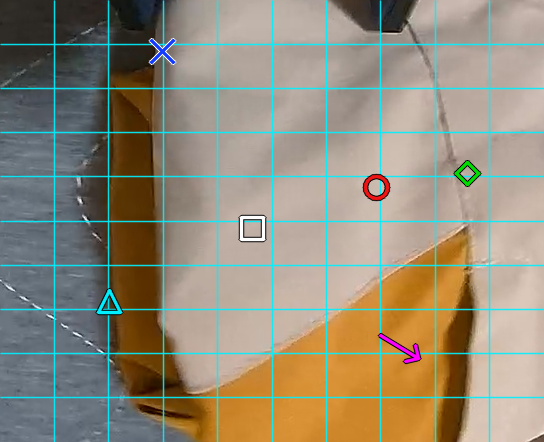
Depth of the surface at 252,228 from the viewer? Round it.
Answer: about 11 cm
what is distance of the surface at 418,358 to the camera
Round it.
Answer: about 14 cm
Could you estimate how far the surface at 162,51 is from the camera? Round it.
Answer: about 11 cm
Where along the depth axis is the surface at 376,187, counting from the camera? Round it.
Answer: about 12 cm
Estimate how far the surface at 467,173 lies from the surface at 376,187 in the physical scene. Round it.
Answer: about 3 cm
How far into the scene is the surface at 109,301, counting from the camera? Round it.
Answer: about 16 cm
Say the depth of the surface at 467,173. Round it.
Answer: about 14 cm
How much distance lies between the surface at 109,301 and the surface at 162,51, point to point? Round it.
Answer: about 8 cm
